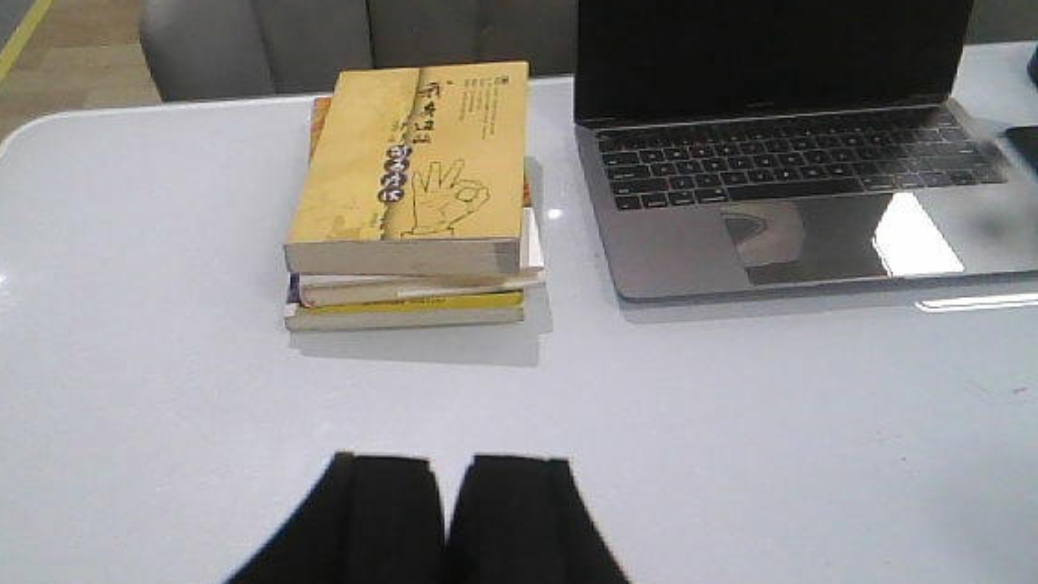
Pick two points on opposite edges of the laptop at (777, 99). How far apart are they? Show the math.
Real span: about 29.7 cm
Opposite edges: (576, 112), (950, 89)
Apparent span = sqrt((950 - 576)^2 + (112 - 89)^2) = 375 px
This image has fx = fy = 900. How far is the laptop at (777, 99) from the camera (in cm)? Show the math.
Distance = focal length * real span / apparent span = 900 * 29.7 / 375 = 71.3 cm
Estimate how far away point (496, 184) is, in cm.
57.1
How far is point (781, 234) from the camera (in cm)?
61.2
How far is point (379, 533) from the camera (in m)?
0.097
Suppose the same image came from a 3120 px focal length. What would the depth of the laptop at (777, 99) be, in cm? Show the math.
Distance = focal length * real span / apparent span = 3120 * 29.7 / 375 = 247.1 cm
